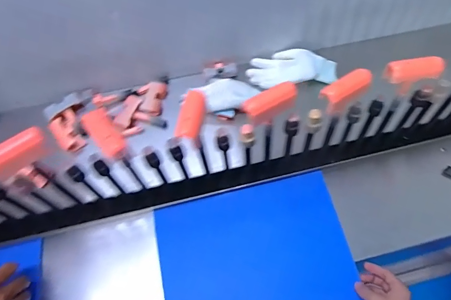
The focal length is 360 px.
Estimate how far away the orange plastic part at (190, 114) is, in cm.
49.0
